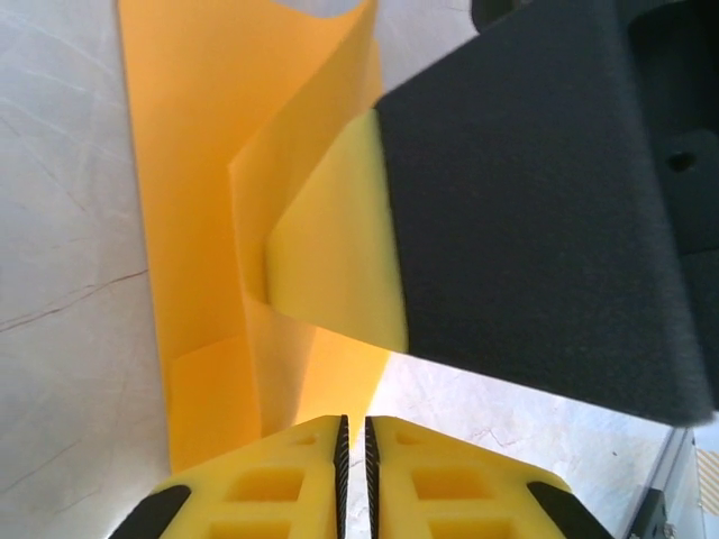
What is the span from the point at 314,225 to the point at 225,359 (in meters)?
0.06

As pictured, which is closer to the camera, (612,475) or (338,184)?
(338,184)

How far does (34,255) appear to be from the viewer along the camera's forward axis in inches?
3.41

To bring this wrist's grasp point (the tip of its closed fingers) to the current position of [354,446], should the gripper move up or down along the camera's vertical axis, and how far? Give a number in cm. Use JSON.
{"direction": "down", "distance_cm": 2.2}

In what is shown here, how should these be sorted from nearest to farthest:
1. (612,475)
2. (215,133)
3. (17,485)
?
(17,485), (215,133), (612,475)

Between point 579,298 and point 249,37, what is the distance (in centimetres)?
11.6

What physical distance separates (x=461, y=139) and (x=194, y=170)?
7.7 centimetres

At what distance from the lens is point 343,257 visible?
0.219ft

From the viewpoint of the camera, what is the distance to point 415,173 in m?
0.06

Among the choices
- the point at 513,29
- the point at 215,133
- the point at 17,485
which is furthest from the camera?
the point at 215,133

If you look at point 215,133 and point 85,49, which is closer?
point 85,49

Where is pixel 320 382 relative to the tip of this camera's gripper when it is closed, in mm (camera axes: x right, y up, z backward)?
(-11, 1, -43)

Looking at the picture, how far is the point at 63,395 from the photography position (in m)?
0.09

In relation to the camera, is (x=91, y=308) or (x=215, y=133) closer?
(x=91, y=308)

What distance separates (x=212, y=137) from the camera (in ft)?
0.38

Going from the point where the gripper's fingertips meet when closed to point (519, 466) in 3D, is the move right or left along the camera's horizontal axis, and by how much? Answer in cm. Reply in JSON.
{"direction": "right", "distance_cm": 2.5}

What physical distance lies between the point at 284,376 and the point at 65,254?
0.200ft

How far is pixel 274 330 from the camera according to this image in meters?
0.12

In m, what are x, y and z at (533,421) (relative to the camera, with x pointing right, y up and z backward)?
(0.098, -0.082, -0.239)

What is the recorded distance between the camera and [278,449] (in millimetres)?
73

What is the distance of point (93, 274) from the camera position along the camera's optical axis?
0.09m

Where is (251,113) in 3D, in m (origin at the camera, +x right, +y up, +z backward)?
(-0.029, 0.044, -0.124)

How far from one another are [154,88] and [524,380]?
103mm

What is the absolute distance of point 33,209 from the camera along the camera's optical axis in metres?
0.09

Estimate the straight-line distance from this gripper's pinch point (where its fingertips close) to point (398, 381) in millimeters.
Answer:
71

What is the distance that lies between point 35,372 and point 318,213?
0.07 metres

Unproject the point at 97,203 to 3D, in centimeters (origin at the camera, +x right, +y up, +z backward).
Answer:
(-5.6, 1.5, -9.5)
